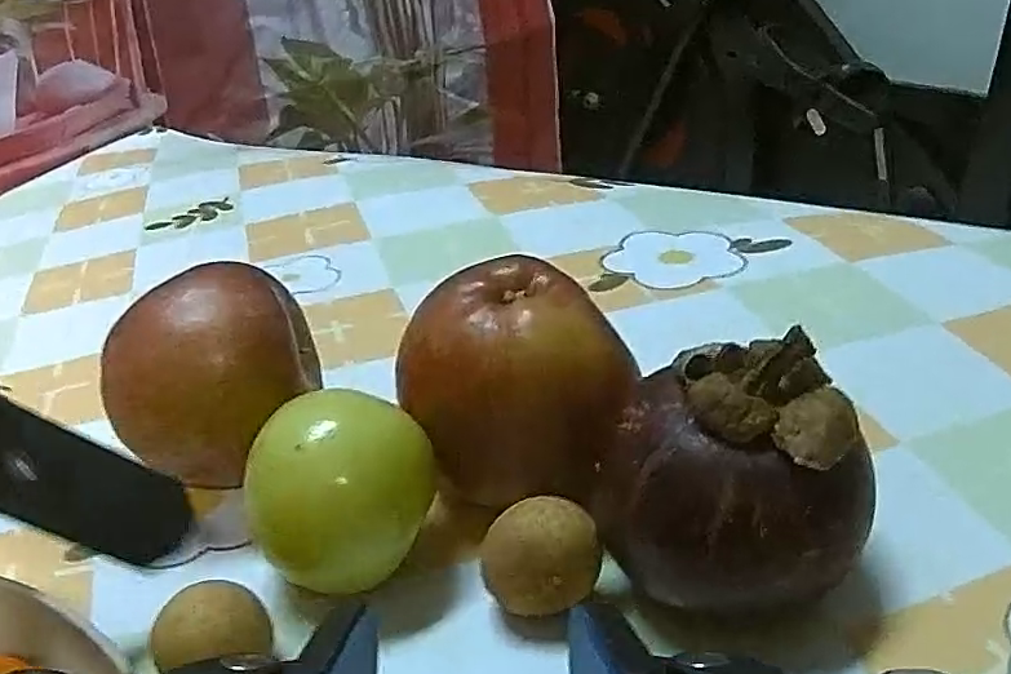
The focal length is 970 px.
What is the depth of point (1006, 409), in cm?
25.0
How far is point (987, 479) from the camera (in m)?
0.227
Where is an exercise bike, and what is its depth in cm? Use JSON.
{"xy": [797, 22], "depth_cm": 92.7}
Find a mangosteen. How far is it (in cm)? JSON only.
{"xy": [745, 493], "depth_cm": 17.0}
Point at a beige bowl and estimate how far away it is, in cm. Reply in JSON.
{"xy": [9, 616], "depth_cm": 19.4}
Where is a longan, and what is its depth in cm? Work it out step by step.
Location: (541, 554)
Edges: (526, 498), (555, 616)
Apparent span = √((555 - 526)² + (616 - 498)²) = 122 px
True span ≈ 2.6 cm
Depth = focal length × true span / apparent span = 970 × 2.6 / 122 = 20.7 cm
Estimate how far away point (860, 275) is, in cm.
32.9
